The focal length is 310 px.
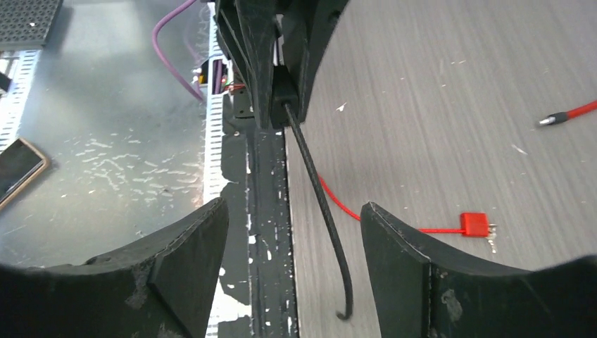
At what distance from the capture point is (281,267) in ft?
1.412

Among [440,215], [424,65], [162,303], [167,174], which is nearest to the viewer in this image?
[162,303]

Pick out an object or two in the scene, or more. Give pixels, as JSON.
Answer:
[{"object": "cable", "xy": [323, 204]}]

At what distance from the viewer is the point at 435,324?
69mm

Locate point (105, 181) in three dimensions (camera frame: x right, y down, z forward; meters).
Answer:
(-0.312, 0.018, 0.485)

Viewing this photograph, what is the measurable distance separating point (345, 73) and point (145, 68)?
375 mm

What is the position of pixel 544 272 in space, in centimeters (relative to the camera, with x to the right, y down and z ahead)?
(3.5, 1.5, 4.3)

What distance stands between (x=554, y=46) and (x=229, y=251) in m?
0.680

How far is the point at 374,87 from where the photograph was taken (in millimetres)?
539

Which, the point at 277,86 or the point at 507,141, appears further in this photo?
the point at 507,141

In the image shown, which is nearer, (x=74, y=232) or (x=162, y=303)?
(x=162, y=303)

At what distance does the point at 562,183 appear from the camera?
0.461m

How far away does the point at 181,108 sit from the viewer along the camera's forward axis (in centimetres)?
53.3

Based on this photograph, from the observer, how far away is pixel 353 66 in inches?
21.94

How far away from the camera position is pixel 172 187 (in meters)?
0.477

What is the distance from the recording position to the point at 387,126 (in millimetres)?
509

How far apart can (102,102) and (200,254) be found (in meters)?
0.564

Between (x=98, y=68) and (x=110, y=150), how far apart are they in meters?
0.186
